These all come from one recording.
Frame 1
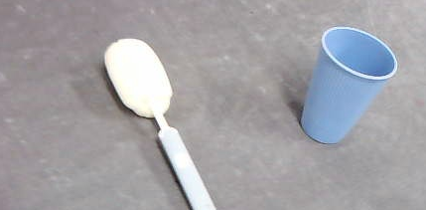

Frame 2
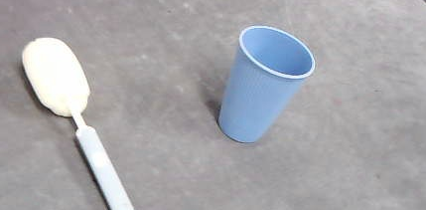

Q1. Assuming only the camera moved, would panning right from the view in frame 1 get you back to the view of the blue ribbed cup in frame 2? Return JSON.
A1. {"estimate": "yes"}

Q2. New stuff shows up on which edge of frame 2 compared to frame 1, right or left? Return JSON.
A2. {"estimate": "right"}

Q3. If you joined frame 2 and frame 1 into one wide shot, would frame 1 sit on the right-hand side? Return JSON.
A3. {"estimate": "no"}

